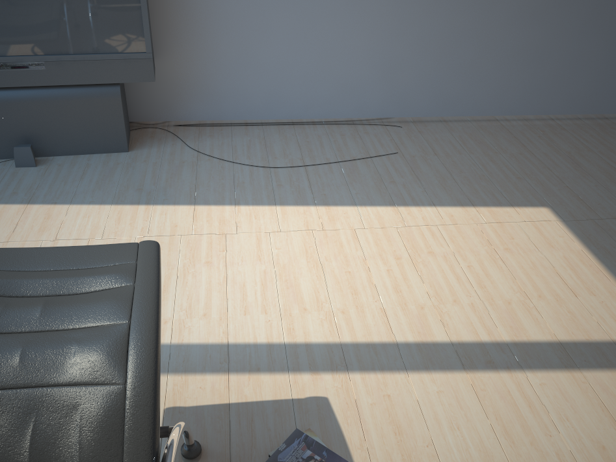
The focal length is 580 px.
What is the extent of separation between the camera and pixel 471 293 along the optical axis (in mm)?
2917

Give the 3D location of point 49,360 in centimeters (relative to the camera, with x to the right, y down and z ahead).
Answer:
(-68, 34, 152)

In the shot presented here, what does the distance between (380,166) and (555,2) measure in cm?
192

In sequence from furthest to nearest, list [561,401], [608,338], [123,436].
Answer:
[608,338] > [561,401] > [123,436]

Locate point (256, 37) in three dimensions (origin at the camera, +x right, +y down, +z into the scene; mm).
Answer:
(-383, -1441, 4283)

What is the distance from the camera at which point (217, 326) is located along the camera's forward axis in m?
2.64

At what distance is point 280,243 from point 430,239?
860mm

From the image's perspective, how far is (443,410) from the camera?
7.51ft

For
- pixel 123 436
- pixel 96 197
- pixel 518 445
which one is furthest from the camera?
pixel 96 197

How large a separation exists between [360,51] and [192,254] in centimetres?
226

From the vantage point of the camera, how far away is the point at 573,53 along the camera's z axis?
468 centimetres

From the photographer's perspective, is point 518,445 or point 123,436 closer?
point 123,436

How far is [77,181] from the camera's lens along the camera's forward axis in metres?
3.75

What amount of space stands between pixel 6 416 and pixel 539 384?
1993mm

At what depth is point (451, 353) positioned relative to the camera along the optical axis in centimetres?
256

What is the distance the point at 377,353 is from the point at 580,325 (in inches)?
39.7

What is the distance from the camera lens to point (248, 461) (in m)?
2.06

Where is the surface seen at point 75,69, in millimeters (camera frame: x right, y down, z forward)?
(-1539, -1067, 3797)

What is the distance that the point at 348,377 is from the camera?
7.92 feet

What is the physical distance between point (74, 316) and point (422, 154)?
10.3ft

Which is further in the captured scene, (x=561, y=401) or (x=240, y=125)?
(x=240, y=125)

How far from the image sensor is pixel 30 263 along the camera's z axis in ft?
6.11
